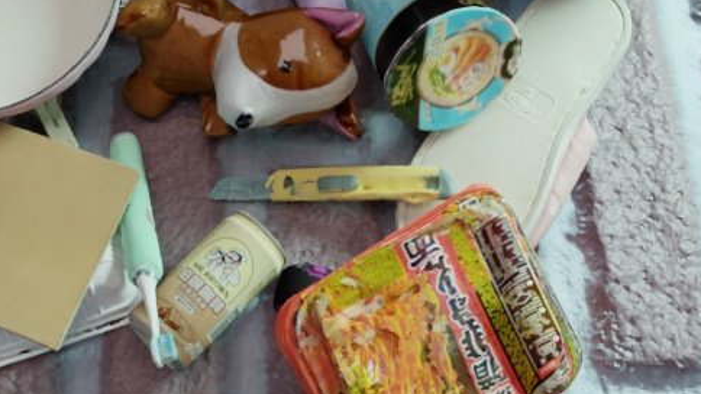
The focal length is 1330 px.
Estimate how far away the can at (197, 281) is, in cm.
98.2
